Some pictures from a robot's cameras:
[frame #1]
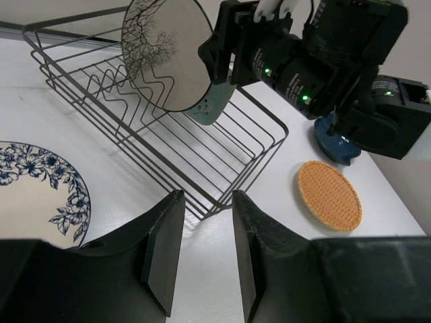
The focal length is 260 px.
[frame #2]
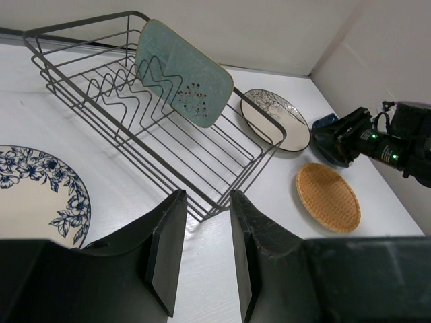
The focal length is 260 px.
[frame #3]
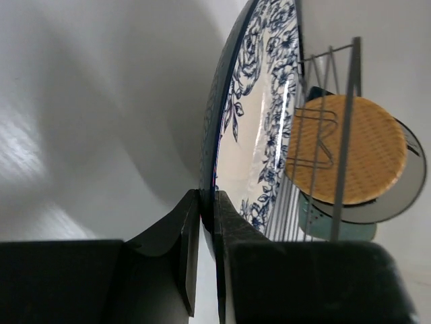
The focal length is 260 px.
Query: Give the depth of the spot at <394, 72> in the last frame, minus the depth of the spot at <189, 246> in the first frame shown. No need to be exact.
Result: 9 cm
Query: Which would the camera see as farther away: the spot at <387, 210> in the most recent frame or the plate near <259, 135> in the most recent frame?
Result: the spot at <387, 210> in the most recent frame
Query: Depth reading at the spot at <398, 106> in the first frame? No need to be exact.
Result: 24 cm
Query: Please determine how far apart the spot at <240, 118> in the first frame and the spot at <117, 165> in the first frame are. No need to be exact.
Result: 32 cm
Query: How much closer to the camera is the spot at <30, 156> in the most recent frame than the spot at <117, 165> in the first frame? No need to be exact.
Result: 32 cm
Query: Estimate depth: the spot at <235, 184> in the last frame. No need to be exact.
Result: 21 cm
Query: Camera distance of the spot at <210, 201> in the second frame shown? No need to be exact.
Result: 37 cm
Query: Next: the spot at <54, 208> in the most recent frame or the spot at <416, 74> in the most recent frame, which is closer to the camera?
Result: the spot at <54, 208> in the most recent frame
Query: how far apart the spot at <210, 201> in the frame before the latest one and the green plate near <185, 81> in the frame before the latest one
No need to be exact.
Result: 26 cm
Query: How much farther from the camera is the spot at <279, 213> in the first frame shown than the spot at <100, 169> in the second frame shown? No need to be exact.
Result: 10 cm
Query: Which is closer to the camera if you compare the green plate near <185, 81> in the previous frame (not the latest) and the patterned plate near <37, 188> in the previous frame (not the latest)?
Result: the patterned plate
